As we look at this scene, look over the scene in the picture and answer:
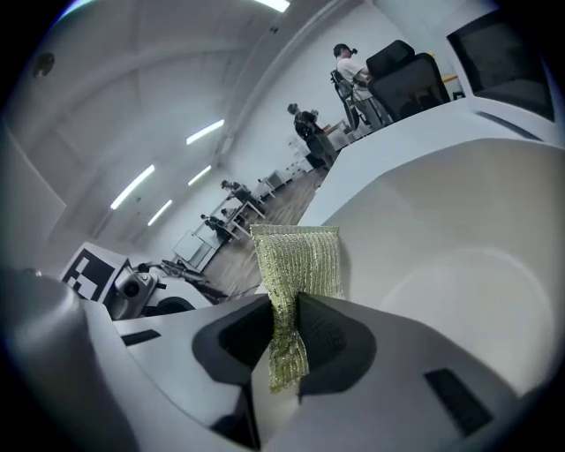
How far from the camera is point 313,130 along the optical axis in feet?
7.509

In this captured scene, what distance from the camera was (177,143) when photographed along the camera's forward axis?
278.4 cm

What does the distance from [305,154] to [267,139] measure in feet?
4.611

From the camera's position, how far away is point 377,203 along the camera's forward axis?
13.7 cm

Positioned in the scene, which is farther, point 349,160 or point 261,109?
point 261,109

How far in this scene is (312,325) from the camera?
79mm

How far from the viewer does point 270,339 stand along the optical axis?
9.1 centimetres

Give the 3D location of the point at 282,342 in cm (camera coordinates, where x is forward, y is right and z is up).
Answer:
(9.4, -0.4, -9.9)

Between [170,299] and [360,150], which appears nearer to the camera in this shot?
[170,299]

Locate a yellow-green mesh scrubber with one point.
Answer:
[297,265]

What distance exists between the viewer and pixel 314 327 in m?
0.076

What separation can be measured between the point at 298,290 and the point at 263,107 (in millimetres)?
4894

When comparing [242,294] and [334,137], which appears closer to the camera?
[242,294]

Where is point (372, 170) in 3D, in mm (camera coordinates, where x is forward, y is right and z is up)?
(309, 232, 153)

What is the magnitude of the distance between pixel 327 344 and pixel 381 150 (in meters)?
0.511

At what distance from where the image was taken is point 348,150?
1.837 feet

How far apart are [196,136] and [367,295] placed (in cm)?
407.3

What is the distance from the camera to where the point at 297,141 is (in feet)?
11.937
